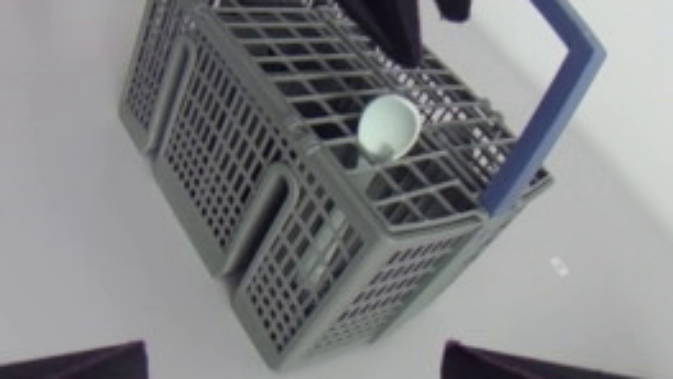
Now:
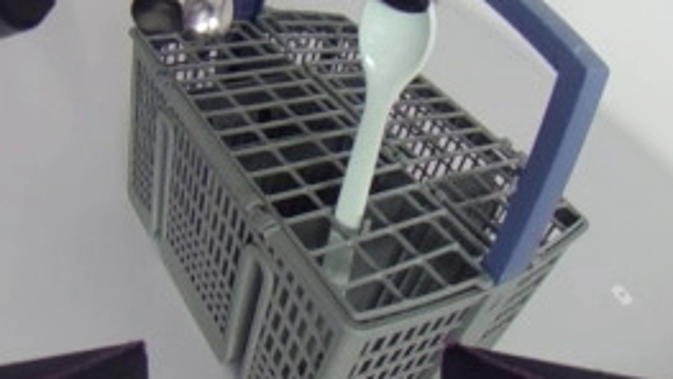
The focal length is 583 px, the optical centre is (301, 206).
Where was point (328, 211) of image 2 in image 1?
[354, 139]
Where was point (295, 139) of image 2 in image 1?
[319, 73]
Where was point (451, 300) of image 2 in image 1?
[459, 225]
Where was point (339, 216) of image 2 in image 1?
[363, 144]
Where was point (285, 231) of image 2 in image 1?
[324, 151]
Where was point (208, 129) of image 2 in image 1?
[244, 54]
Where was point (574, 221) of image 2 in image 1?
[543, 177]
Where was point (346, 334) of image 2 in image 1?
[380, 242]
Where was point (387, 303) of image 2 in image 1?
[412, 221]
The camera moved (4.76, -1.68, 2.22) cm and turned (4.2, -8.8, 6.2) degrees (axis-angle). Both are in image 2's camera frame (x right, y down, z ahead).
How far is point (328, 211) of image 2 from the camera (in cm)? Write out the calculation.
Same point in image 1: (354, 139)
Lens distortion: small
Corrected for the turn = (354, 139) rotated by (-4.2, 8.8, -6.2) degrees = (440, 171)
Parallax in x = 440 − 328 = 112 px
Pixels from centre = 440 − 301 = 139 px
Depth = (focal length × move right − pixels from centre × move ahead) ÷ parallax = (583 × 4.76 − 139 × 2.22) ÷ 112 = (2775.08 − 308.58) ÷ 112 = 2466.5 ÷ 112 = 22.0 cm
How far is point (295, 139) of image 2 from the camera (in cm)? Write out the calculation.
Same point in image 1: (319, 73)
Lens distortion: small
Corrected for the turn = (319, 73) rotated by (-4.2, 8.8, -6.2) degrees = (396, 110)
Parallax in x = 396 − 295 = 101 px
Pixels from centre = 396 − 301 = 95 px
Depth = (focal length × move right − pixels from centre × move ahead) ÷ parallax = (583 × 4.76 − 95 × 2.22) ÷ 101 = (2775.08 − 210.9) ÷ 101 = 2564.18 ÷ 101 = 25.4 cm
